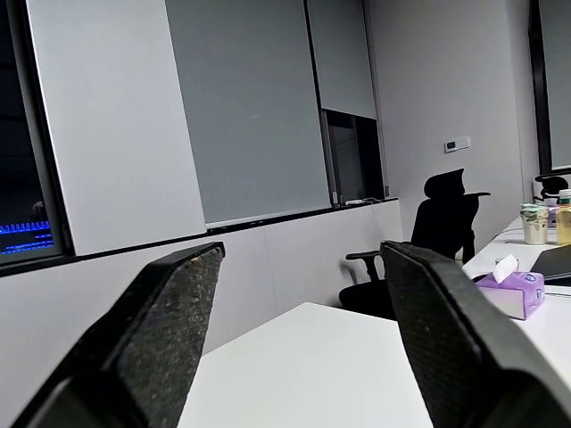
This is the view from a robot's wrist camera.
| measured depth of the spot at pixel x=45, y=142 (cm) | 81.9 |
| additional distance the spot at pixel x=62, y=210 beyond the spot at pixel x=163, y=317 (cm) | 77.8 |
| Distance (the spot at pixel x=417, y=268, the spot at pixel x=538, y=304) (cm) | 63.1 |
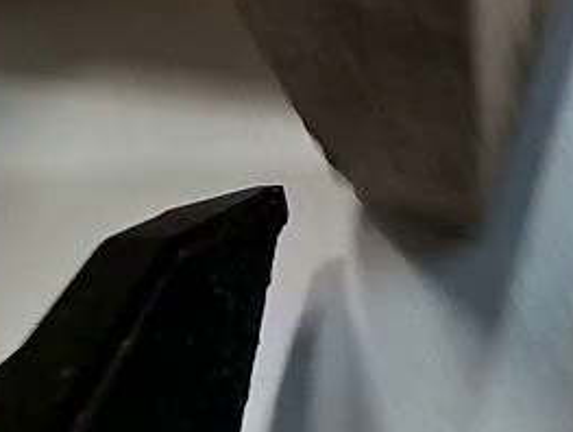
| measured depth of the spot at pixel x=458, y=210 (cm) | 10.6 |
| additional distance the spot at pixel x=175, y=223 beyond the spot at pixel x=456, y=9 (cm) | 2.3 |
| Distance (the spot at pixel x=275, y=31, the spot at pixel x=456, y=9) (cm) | 2.1 |
